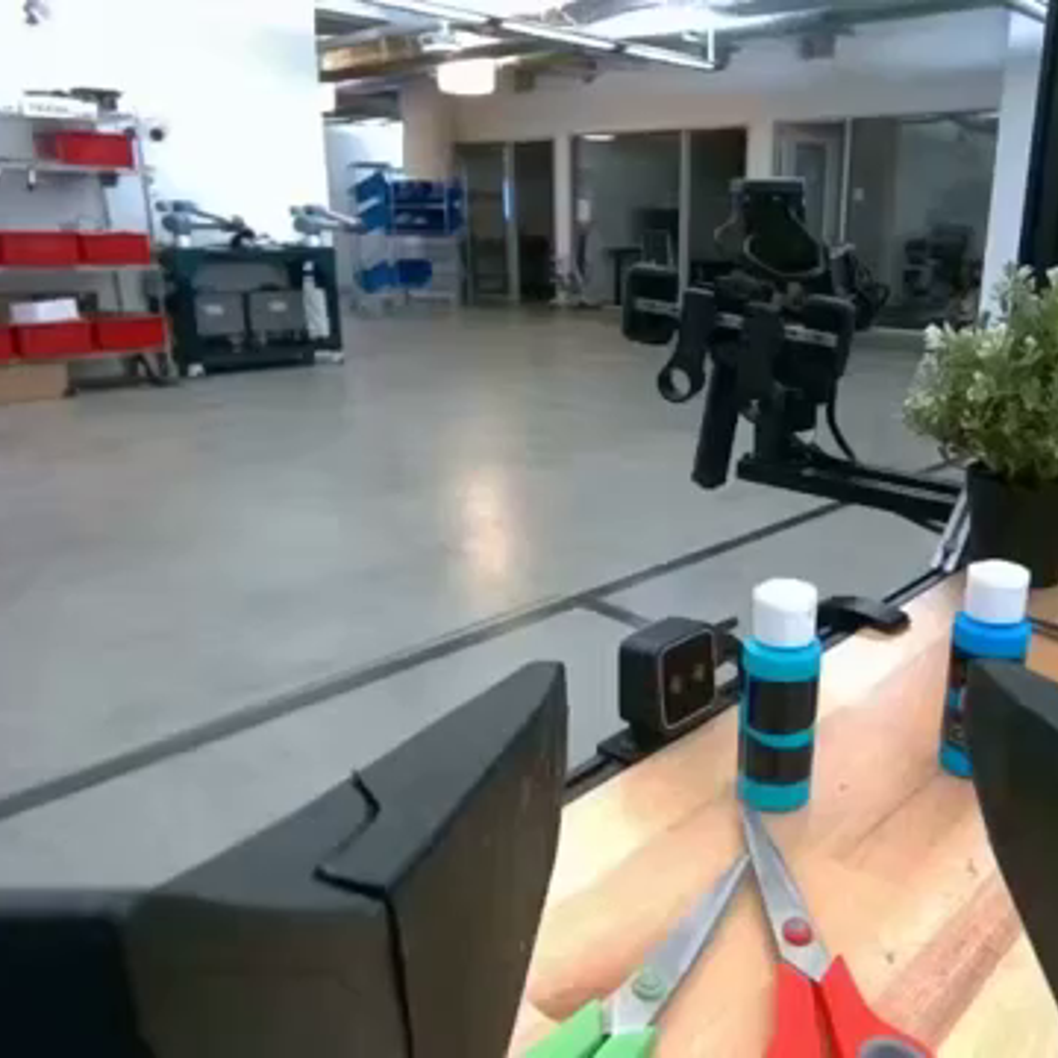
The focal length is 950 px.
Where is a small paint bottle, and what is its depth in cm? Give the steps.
Position in the image: (780, 662)
Edges: (778, 810), (783, 581)
Size in pixels = sqrt((783 - 778)**2 + (810 - 581)**2) = 229 px
Physical size ~ 9.8 cm
Depth = focal length * physical size / size in pixels = 950 * 9.8 / 229 = 40.7 cm
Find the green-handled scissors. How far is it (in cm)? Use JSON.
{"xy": [630, 1003], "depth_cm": 30.2}
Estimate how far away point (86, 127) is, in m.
4.53
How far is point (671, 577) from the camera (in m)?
2.64
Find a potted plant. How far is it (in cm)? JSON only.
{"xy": [1050, 392], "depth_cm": 59.4}
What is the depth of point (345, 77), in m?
5.49
